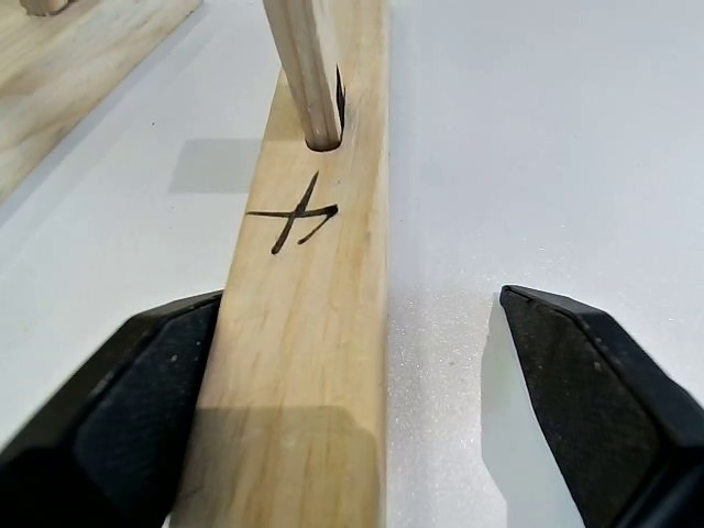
[request] How distant is the spot at (62, 19) from the spot at (287, 50)? Use millimeters. Answer in a sentence.
[reply] It comes to 132 mm.
[request] Is it more than 140 mm from the camera to the spot at (322, 255)?
[reply] no
[request] depth of the spot at (188, 315)
Use millimeters. Answer in a sentence.
[reply] It's roughly 73 mm from the lens.
[request] 100 mm: is the spot at (62, 19) farther than that from the camera?
[reply] yes
